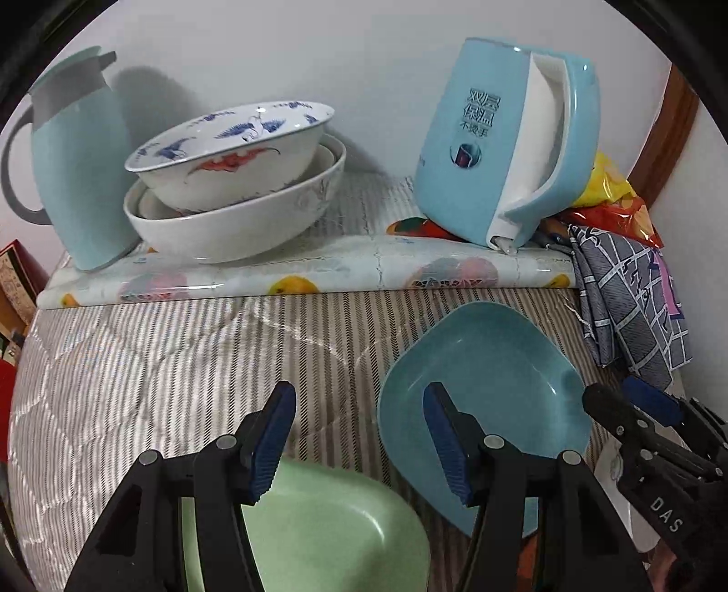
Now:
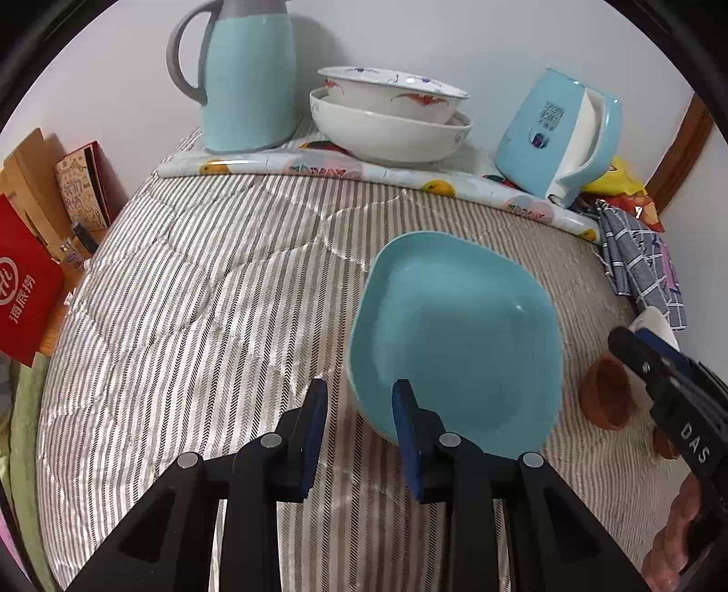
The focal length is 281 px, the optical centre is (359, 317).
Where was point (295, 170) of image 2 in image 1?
[126, 299]
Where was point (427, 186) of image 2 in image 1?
[274, 289]
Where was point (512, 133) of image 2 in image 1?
[428, 150]
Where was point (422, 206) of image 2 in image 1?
[270, 323]
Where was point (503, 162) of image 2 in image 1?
[423, 196]
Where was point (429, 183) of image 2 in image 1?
[275, 285]
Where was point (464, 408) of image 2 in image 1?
out of view
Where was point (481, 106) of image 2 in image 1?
[389, 118]
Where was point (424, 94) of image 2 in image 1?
[220, 155]
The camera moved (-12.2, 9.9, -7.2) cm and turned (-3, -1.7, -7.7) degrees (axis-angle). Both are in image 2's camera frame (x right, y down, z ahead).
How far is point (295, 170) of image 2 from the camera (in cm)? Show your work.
Same point in image 1: (126, 299)
Lens distortion: too large to triangulate
Depth ≈ 25.4 cm
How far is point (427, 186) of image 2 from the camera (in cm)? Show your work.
Same point in image 1: (274, 289)
Lens distortion: too large to triangulate
Depth ≈ 26.5 cm
